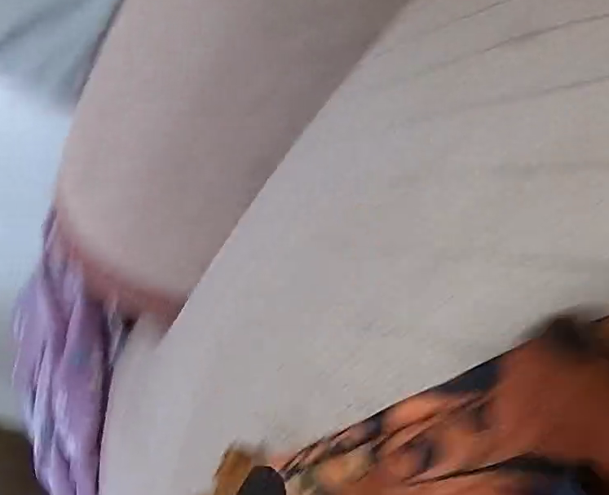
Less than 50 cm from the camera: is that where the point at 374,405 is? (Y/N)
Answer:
Y
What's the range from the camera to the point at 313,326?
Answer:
around 28 cm
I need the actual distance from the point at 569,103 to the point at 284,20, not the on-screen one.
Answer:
around 27 cm
